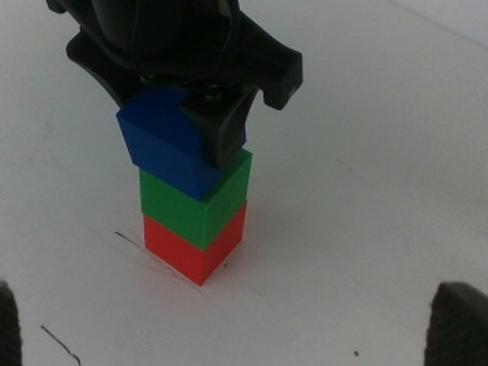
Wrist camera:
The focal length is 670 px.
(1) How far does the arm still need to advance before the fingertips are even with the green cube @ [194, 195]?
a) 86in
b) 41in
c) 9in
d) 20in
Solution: c)
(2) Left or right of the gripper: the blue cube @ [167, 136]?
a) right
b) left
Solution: b)
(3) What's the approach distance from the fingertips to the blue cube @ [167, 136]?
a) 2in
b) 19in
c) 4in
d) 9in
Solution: d)
